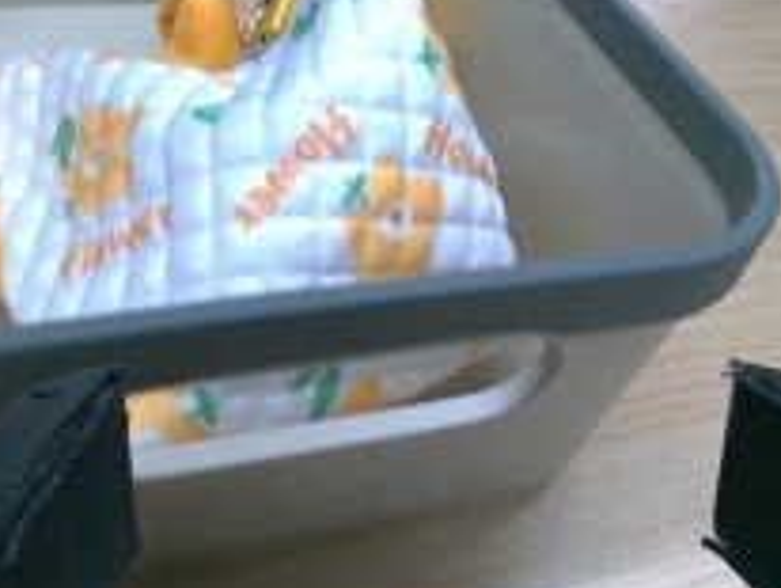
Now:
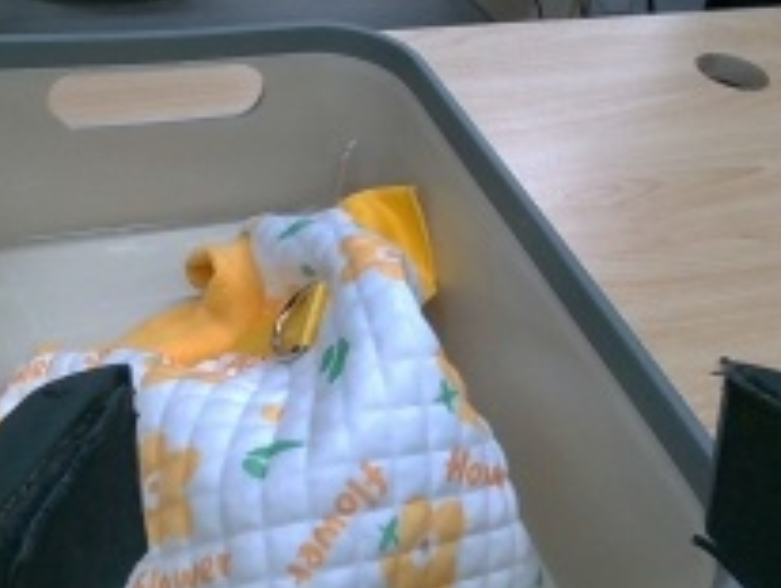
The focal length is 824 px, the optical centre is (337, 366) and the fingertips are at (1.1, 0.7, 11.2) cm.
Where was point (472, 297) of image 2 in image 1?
[470, 54]
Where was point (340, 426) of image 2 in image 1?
[305, 71]
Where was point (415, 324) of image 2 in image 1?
out of view
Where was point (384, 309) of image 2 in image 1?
out of view
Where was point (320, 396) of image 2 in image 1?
[285, 56]
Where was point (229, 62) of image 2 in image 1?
out of view
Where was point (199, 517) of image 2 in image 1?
[140, 172]
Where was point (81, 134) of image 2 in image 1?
out of view
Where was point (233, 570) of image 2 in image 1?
[174, 221]
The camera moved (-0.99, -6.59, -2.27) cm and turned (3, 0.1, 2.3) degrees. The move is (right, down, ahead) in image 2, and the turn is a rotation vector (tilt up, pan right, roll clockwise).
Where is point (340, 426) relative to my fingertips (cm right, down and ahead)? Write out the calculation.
In image 1: (305, 71)
Lens distortion: small
Corrected for the turn = (305, 71) rotated by (-3, -0.1, -2.3) degrees = (293, 120)
Shift in y = 120 − 426 = -306 px
Pixels from centre = 120 − 366 = -246 px
Depth = (focal length × move down − pixels from centre × move ahead) / shift = (824 × (-6.59) − (-246) × (-2.27)) / (-306) = (-5430.16 − 558.42) / (-306) = -5988.58 / (-306) = 19.6 cm
Right of the camera = (x − centre x) × depth / focal length = (340 − 337) × 19.6 / 824 = 0.1 cm
Down from the camera = (y − centre y) × depth / focal length = (426 − 366) × 19.6 / 824 = 1.4 cm
Offset = (right, down, depth) − fingertips = (0.1, 1.4, 19.6) − (1.1, 0.7, 11.2) = (-1.0, 0.7, 8.4) cm
Between the fingers? no
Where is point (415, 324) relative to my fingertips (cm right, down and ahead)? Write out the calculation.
In image 1: out of view, so can't triangulate
Depth by eye ≈ 20.7 cm
Right of the camera = (x − centre x) × depth / focal length = (415 − 337) × 20.7 / 824 = 2.0 cm
Down from the camera = (y − centre y) × depth / focal length = (324 − 366) × 20.7 / 824 = -1.1 cm
Offset = (right, down, depth) − fingertips = (2.0, -1.1, 20.7) − (1.1, 0.7, 11.2) = (0.9, -1.8, 9.5) cm
Between the fingers? no
